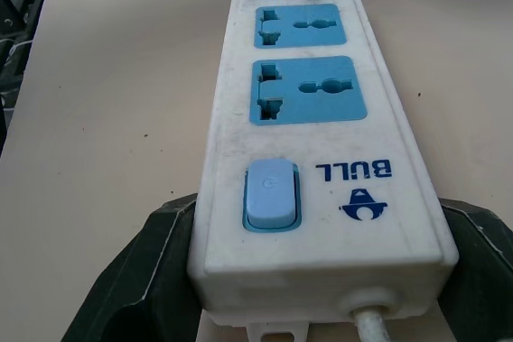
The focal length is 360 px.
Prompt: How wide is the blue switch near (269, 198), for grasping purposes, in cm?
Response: 1.0 cm

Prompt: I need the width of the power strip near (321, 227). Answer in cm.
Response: 5.7 cm

